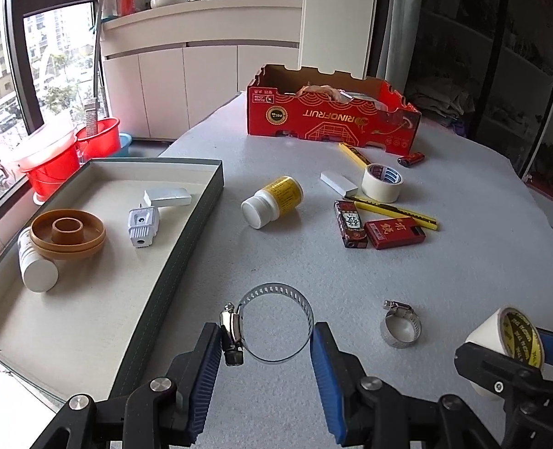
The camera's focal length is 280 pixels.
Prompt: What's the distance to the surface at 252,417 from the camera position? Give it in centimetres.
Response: Around 15.4 centimetres.

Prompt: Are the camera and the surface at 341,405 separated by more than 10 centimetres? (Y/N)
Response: N.

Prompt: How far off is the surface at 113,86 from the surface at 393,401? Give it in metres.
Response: Around 1.846 metres.

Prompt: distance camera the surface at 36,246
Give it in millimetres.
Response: Around 186 millimetres.

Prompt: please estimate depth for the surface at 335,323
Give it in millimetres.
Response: Around 214 millimetres.

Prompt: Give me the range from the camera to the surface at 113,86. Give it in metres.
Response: Around 1.334 metres.

